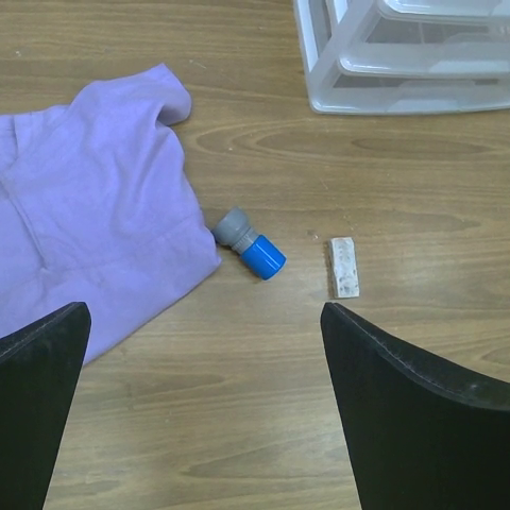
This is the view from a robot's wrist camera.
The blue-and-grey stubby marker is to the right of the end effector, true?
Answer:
yes
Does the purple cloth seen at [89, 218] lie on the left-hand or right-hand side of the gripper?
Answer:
left
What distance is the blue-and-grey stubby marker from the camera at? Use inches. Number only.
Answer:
13.5
